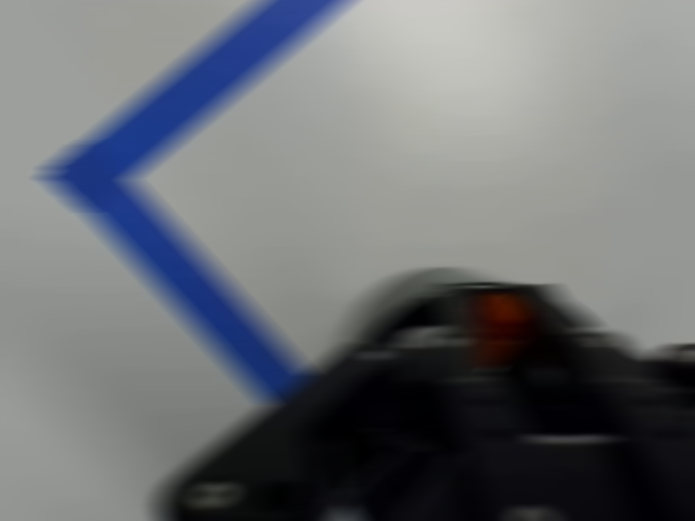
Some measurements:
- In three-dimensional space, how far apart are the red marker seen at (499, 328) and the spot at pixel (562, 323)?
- about 0.019 m
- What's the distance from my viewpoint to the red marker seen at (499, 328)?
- about 0.149 m
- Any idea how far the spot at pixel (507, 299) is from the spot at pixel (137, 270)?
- about 0.186 m
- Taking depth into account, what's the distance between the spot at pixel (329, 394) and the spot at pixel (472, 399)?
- about 0.029 m
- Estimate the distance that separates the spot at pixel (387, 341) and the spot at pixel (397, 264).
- about 0.089 m
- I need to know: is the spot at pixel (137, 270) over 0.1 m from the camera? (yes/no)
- yes
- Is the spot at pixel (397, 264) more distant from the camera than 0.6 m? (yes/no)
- no
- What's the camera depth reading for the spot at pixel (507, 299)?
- about 0.153 m
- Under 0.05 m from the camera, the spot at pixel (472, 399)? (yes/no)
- no
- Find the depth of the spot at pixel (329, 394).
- about 0.107 m
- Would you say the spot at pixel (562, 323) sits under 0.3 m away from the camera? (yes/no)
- yes
